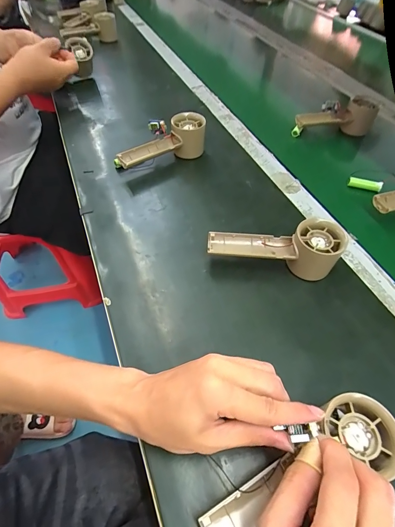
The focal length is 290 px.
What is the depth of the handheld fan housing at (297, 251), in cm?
35.6
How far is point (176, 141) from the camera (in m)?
0.456
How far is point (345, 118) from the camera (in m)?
0.540
